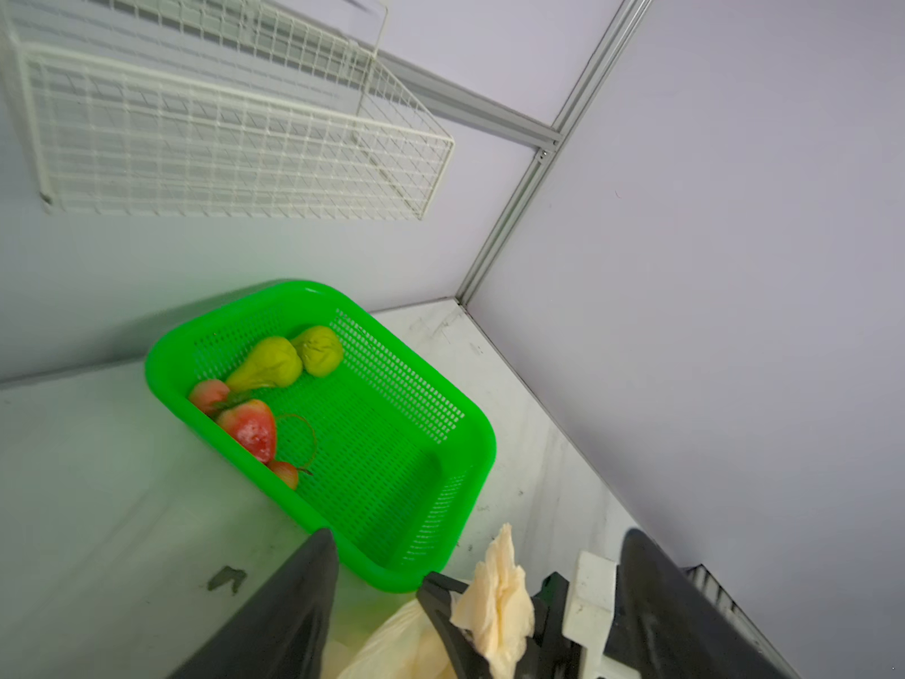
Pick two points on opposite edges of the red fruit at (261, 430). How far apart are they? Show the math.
Actual size ≈ 6.1 cm
Opposite edges: (234, 407), (276, 444)
Size in pixels = sqrt((276 - 234)^2 + (444 - 407)^2) = 56 px
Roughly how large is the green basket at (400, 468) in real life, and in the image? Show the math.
Actual size ≈ 37.5 cm
Opposite edges: (213, 311), (461, 529)
Size in pixels = sqrt((461 - 213)^2 + (529 - 311)^2) = 330 px
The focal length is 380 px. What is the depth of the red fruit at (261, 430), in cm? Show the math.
Depth = focal length * actual size / size in pixels = 380 * 6.1 / 56 = 41.4 cm
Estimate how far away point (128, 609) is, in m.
0.332
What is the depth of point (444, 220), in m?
0.719
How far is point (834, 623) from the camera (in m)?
0.626
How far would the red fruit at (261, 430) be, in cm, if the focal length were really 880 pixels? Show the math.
Depth = focal length * actual size / size in pixels = 880 * 6.1 / 56 = 95.9 cm
